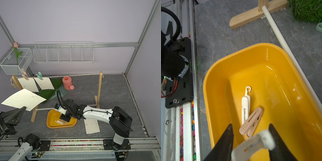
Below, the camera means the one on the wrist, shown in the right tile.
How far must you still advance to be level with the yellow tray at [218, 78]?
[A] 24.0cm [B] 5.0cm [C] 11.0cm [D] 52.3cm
[C]

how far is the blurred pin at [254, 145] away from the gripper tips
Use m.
0.013m

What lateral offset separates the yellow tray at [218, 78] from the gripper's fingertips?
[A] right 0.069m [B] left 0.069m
[B]

